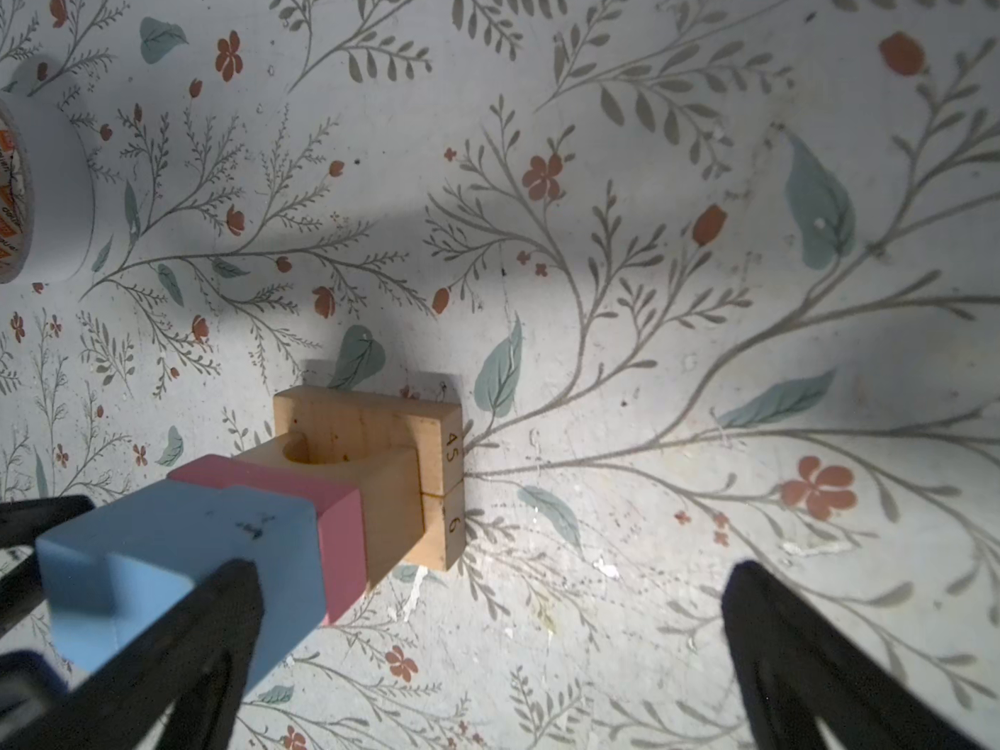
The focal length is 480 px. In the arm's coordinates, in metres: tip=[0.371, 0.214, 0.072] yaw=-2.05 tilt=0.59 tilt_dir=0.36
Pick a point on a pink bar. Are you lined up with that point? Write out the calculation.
Pink bar: pixel (335, 500)
Going straight down, the gripper lands at: (574, 469)
Offset right in the image: about -0.047 m
Offset up in the image: about 0.004 m
Image right, in the arm's axes = (cos(yaw), sin(yaw)) = (cos(-2.05), sin(-2.05)) = (-0.461, -0.887)
Image up, in the arm's axes = (-sin(yaw), cos(yaw)) = (0.887, -0.461)
Move = offset right * image right + offset up * image up = -0.047 * (-0.461, -0.887) + 0.004 * (0.887, -0.461) = (0.025, 0.040) m
Target = tip + move = (0.371, 0.214) + (0.025, 0.040) = (0.396, 0.254) m
Length of the move = sqrt(0.025^2 + 0.040^2) = 0.047 m
Lined up (within 0.02 m)? 0.047 >= 0.02, so no
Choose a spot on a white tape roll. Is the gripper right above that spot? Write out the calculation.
White tape roll: pixel (42, 249)
Going straight down, the gripper lands at: (574, 469)
Offset right in the image: about -0.261 m
Offset up in the image: about 0.068 m
Image right, in the arm's axes = (cos(yaw), sin(yaw)) = (cos(-2.05), sin(-2.05)) = (-0.461, -0.887)
Image up, in the arm's axes = (-sin(yaw), cos(yaw)) = (0.887, -0.461)
Move = offset right * image right + offset up * image up = -0.261 * (-0.461, -0.887) + 0.068 * (0.887, -0.461) = (0.181, 0.200) m
Target = tip + move = (0.371, 0.214) + (0.181, 0.200) = (0.552, 0.414) m
Length of the move = sqrt(0.181^2 + 0.200^2) = 0.270 m
Lined up (within 0.02 m)? 0.270 >= 0.02, so no
